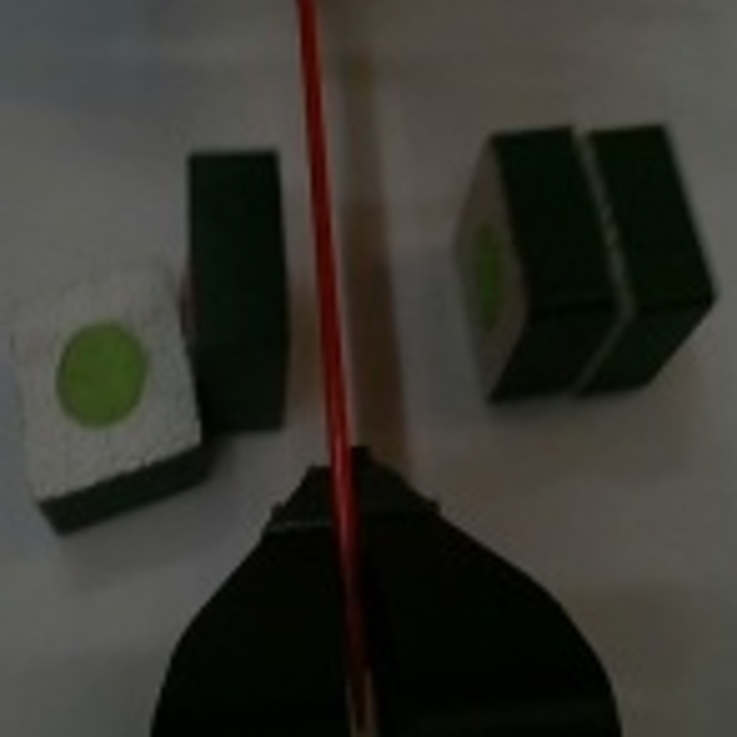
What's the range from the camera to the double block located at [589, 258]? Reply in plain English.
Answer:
Along the camera's viewing axis, the double block located at [589, 258] is 164 mm out.
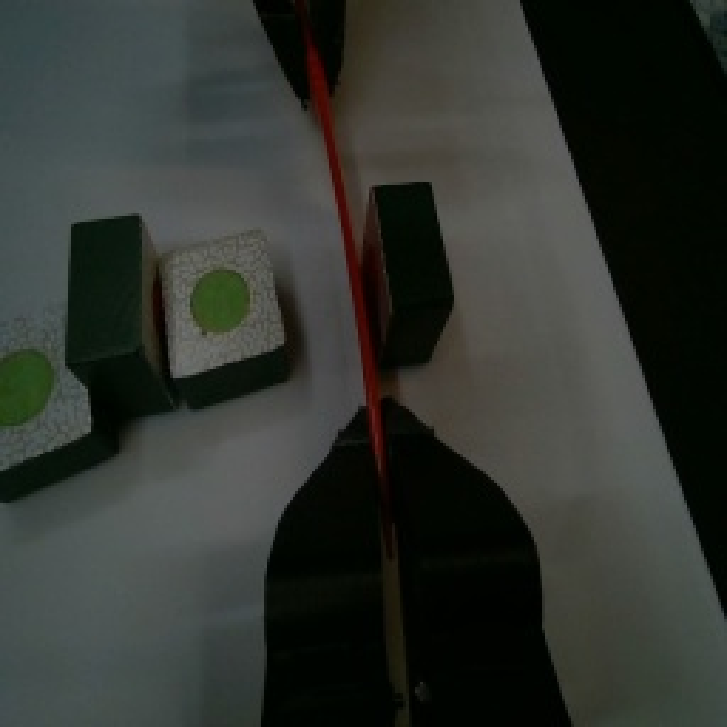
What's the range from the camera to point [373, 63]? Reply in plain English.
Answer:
Along the camera's viewing axis, point [373, 63] is 175 mm out.
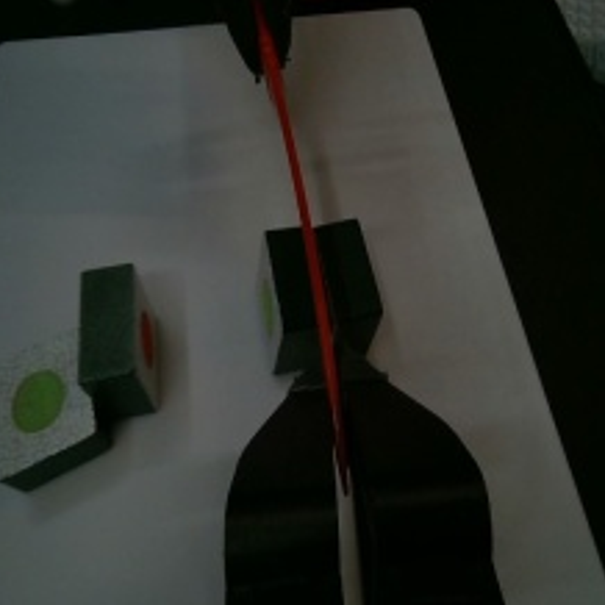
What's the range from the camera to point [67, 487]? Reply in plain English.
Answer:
Along the camera's viewing axis, point [67, 487] is 169 mm out.
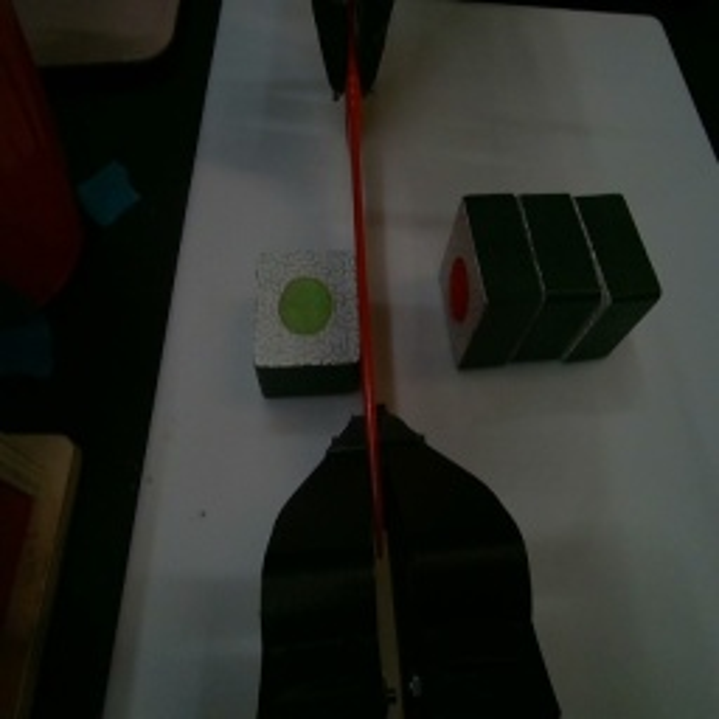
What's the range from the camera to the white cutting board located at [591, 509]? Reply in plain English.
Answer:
Along the camera's viewing axis, the white cutting board located at [591, 509] is 155 mm out.
